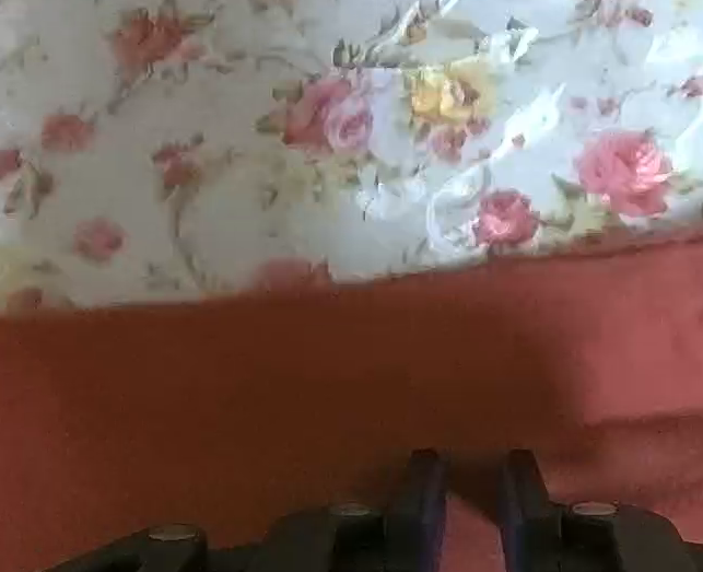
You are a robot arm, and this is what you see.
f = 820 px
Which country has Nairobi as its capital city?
Nairobi is the capital city of Kenya.
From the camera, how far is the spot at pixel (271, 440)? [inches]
6 in
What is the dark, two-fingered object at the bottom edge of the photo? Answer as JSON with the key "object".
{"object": "gripper"}
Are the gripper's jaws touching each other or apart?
The gripper's jaws are apart, with a gap between their tips.
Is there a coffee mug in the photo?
No, there is no coffee mug in view.
